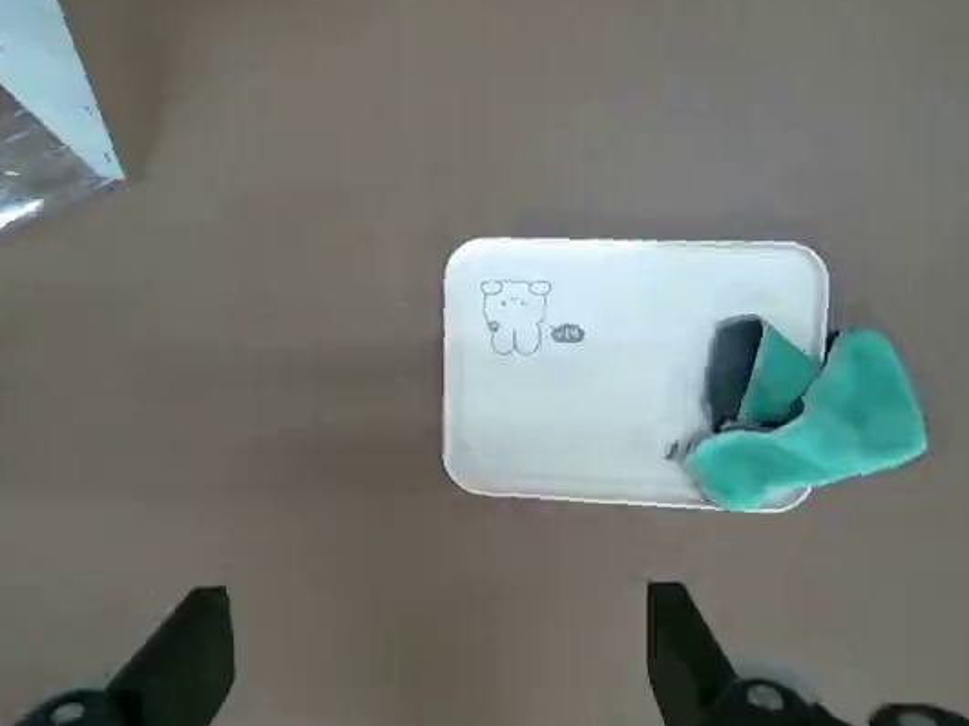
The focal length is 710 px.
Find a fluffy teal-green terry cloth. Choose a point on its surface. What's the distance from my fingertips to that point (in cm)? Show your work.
Where the fingertips would meet: at (445, 588), depth ≈ 15.6 cm
Fluffy teal-green terry cloth: at (800, 420), depth ≈ 52.6 cm
Forward = object depth - fingertip depth = 52.6 - 15.6 = 37.0 cm
Right of the fingertips ≈ 24.5 cm
Down from the fingertips ≈ 0.5 cm
Straight-line distance = √(forward² + right² + down²) = √(37.0² + 24.5² + 0.5²) = 44.4 cm
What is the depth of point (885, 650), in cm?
58.6
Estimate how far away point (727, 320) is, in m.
0.58
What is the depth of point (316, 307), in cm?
62.7
